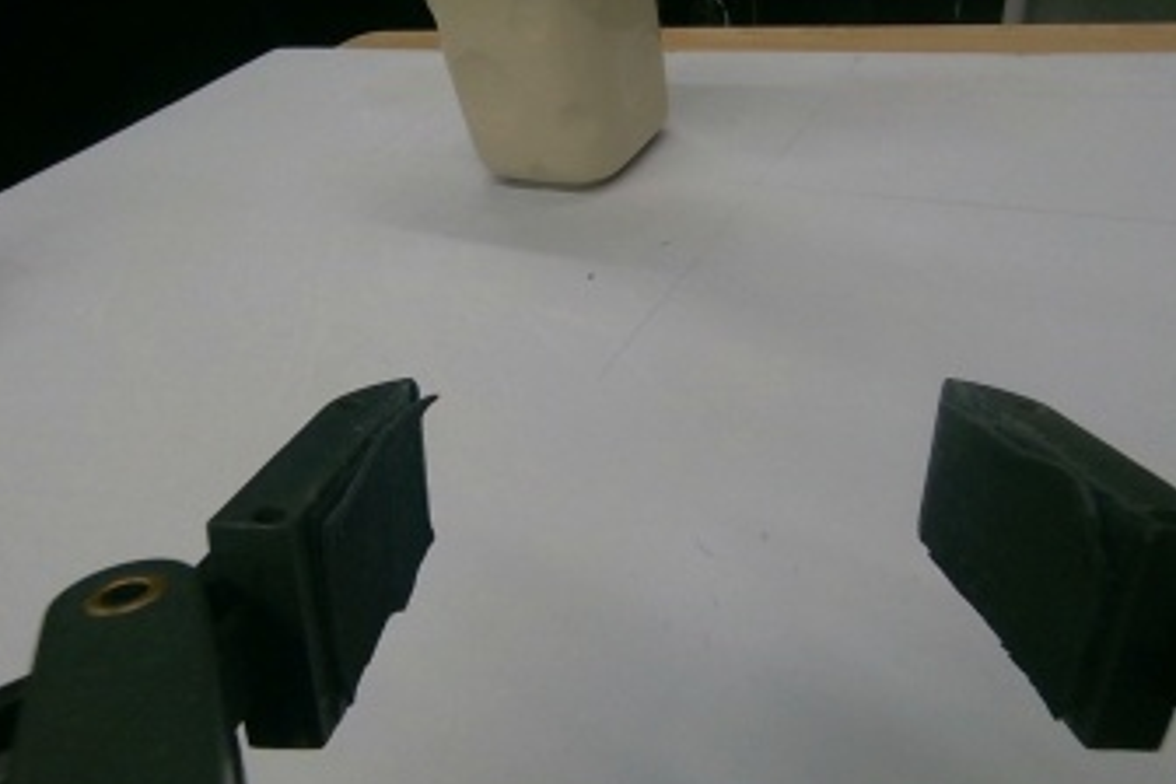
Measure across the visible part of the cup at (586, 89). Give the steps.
Real size ~ 9.7 cm
Edge pixels: (456, 89), (666, 89)
Size in pixels = 666 - 456 = 210 px
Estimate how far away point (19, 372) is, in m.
0.330
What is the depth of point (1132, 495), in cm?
7.0
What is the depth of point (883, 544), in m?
0.189
